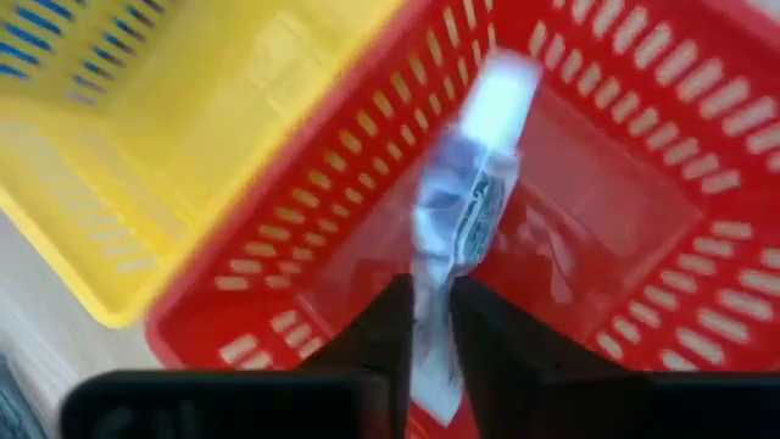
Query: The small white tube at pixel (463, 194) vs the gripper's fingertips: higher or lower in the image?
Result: higher
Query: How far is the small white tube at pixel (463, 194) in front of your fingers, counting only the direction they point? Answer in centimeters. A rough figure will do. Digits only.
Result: 1
